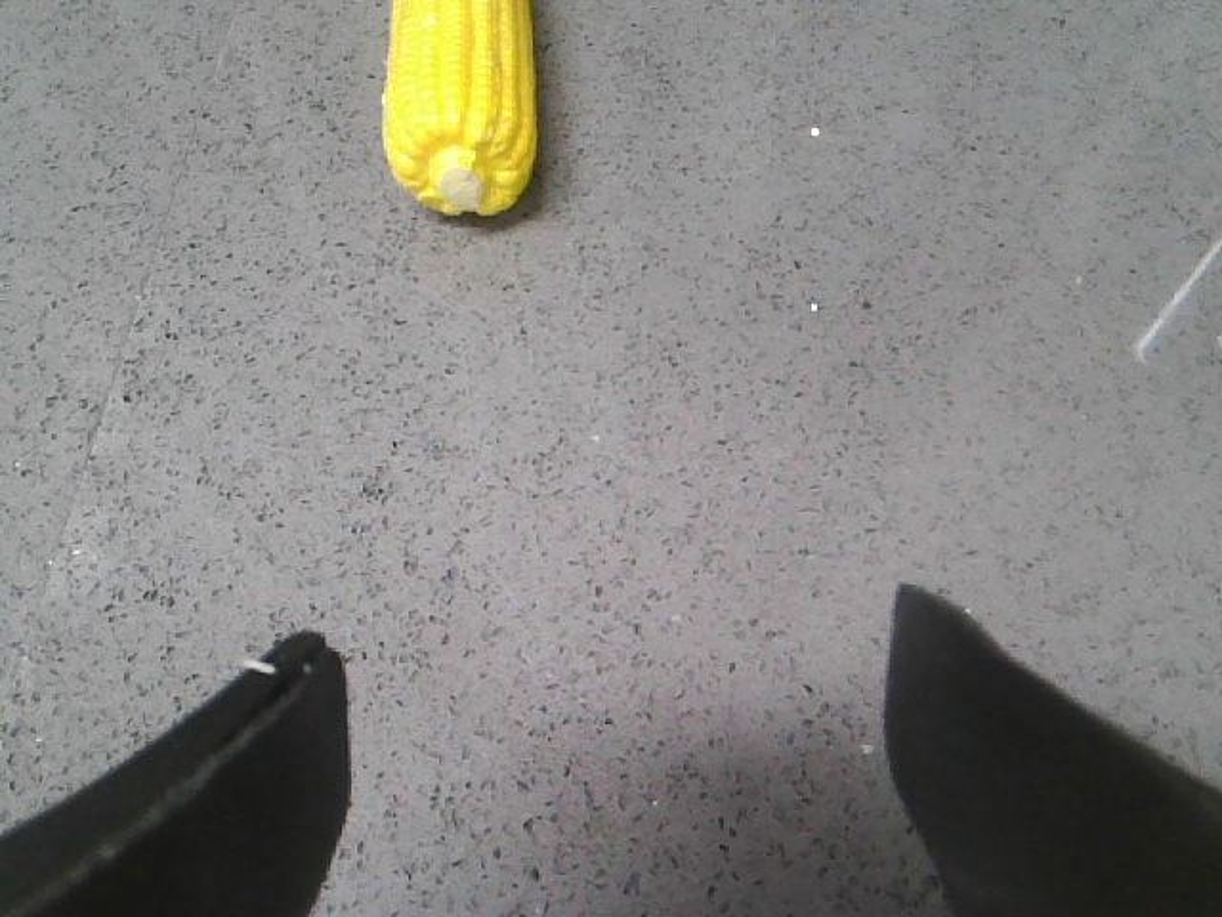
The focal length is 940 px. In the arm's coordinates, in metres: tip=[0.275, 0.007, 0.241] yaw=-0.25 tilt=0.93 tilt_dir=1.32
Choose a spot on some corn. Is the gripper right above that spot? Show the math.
Corn: pixel (461, 132)
Where the gripper would land: (630, 864)
Error right in the picture ~ -0.046 m
Error up in the picture ~ 0.202 m
Picture right, in the arm's axes = (cos(yaw), sin(yaw)) = (cos(-0.25), sin(-0.25)) = (0.969, -0.247)
Picture up, in the arm's axes = (-sin(yaw), cos(yaw)) = (0.247, 0.969)
Move = error right * picture right + error up * picture up = -0.046 * (0.969, -0.247) + 0.202 * (0.247, 0.969) = (0.005, 0.207) m
Target = tip + move = (0.275, 0.007) + (0.005, 0.207) = (0.280, 0.214) m
Distance to move = sqrt(0.005**2 + 0.207**2) = 0.207 m
Lined up (within 0.02 m)? 0.207 >= 0.02, so no
